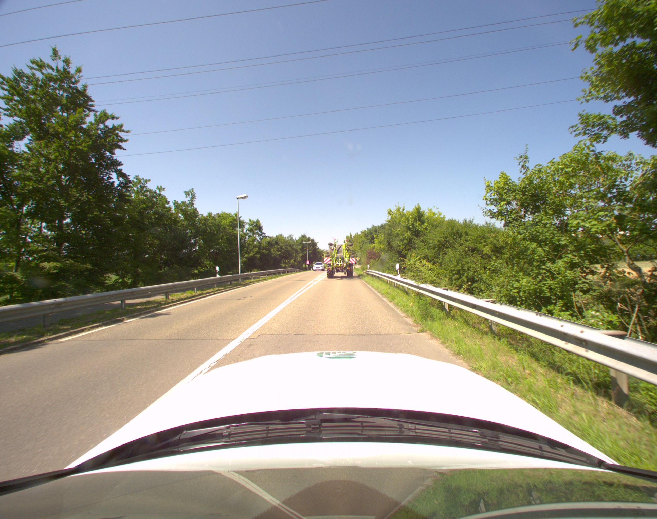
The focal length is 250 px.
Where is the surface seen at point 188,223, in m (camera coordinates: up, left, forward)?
(2.72, 11.59, 19.69)

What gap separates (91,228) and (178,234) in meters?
5.57

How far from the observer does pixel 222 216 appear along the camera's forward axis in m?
25.1

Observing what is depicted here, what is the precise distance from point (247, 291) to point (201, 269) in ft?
50.8

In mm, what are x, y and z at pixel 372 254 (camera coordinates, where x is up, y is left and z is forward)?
(617, -6067, 37748)

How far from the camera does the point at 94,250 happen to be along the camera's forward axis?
12131 mm

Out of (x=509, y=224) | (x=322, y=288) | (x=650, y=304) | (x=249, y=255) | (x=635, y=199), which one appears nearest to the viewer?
(x=635, y=199)

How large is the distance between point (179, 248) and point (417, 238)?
1753 centimetres

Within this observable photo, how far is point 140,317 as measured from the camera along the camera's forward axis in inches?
262

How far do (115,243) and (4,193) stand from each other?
4815mm

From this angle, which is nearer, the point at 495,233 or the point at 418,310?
the point at 418,310

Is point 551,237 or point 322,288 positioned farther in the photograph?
point 322,288

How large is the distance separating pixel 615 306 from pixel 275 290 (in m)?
11.9

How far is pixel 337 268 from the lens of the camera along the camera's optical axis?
65.4 ft

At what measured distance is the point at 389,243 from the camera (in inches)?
737

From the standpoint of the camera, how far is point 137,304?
8037 mm

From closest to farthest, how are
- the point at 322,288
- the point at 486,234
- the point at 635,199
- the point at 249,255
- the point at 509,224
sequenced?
the point at 635,199 → the point at 509,224 → the point at 486,234 → the point at 322,288 → the point at 249,255

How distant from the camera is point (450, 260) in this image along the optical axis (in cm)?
916

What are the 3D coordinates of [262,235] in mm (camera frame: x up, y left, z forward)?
(3822, 12178, 42355)

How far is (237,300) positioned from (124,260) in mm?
10440

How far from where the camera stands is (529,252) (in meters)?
5.72

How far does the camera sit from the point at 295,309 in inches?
287

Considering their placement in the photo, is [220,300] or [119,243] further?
[119,243]
